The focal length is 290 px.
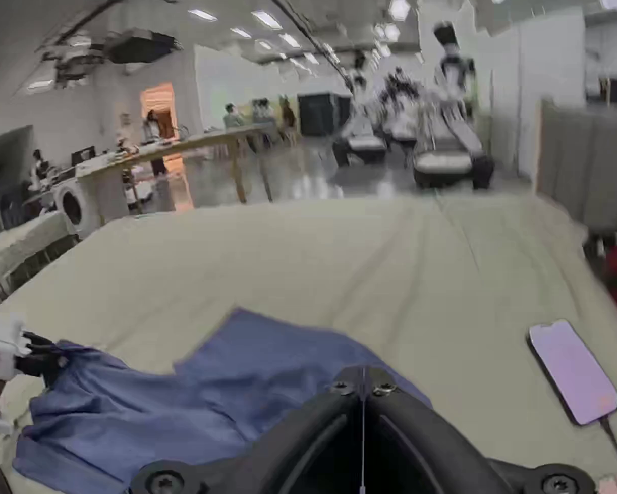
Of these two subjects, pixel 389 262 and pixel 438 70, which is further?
pixel 438 70

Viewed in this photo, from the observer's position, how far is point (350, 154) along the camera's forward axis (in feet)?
11.71

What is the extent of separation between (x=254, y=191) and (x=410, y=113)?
9.704ft

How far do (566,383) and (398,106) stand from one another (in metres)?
4.94

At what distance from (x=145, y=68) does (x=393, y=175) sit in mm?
7427

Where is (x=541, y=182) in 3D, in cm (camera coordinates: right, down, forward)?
(78.0, -22.6, 73.2)

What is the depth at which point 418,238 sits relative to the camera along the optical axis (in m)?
0.61

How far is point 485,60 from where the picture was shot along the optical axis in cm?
285.3

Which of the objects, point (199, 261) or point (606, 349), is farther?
point (199, 261)

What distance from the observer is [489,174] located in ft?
6.45

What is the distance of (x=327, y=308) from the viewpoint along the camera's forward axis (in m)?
0.45

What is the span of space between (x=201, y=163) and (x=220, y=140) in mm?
5440

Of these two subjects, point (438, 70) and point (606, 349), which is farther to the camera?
point (438, 70)

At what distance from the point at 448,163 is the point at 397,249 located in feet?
6.06

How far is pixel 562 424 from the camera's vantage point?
0.18 meters

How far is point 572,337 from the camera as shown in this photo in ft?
0.84

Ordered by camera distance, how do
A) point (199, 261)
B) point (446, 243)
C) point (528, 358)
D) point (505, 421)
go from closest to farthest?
point (505, 421) → point (528, 358) → point (446, 243) → point (199, 261)

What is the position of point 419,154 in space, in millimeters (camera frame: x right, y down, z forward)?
(949, -817, 2277)

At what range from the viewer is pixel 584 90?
1.23 meters

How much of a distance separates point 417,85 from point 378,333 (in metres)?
2.11

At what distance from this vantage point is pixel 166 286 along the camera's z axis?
615 millimetres

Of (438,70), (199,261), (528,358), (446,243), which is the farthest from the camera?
(438,70)

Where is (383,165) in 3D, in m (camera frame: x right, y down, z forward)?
(0.922, -1.031, 3.418)
